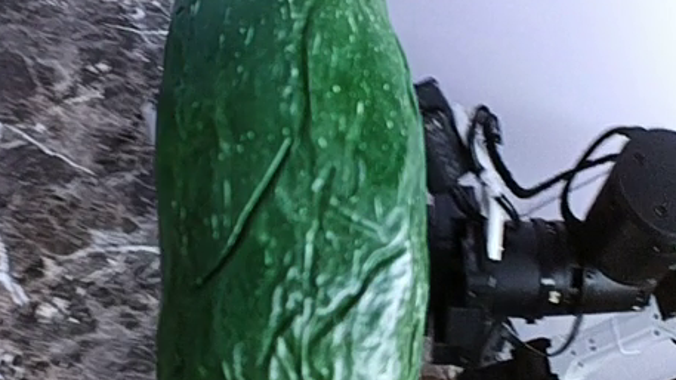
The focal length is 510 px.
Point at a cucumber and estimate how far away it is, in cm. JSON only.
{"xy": [293, 184], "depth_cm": 6.2}
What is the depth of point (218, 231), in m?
0.062
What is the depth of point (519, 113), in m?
0.740
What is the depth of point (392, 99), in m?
0.068
